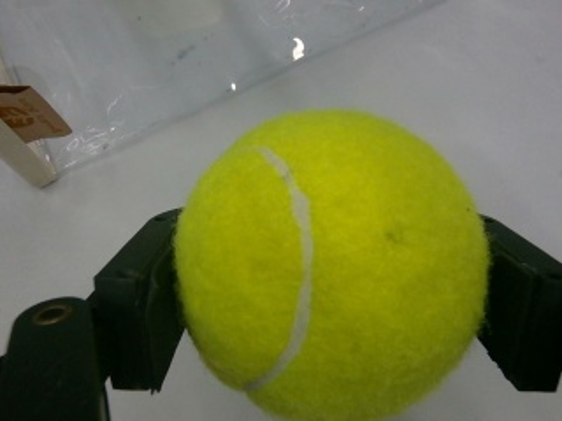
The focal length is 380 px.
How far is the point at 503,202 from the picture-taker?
0.161 m

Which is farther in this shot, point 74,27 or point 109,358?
point 74,27

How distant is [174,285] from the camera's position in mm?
80

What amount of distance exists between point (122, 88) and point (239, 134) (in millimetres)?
67

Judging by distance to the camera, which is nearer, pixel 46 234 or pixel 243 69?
pixel 46 234

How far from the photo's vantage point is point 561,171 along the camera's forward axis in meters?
0.165

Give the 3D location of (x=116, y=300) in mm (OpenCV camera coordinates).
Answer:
(-29, 16, 67)

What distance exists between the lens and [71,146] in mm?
181

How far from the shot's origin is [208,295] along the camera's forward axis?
6.7 cm

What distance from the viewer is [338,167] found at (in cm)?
6.5

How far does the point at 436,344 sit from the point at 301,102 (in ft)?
0.469

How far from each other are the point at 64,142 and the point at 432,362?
18.4cm

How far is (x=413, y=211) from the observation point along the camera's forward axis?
64 mm

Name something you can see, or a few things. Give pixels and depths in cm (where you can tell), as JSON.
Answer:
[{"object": "clear bag", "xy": [181, 72]}, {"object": "small brown tag", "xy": [23, 109], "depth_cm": 13.4}]

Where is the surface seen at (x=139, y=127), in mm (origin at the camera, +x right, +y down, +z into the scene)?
(-68, -40, 184)

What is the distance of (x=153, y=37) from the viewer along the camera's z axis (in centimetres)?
20.3

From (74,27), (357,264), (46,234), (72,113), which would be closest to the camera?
(357,264)

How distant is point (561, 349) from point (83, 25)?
0.248 m
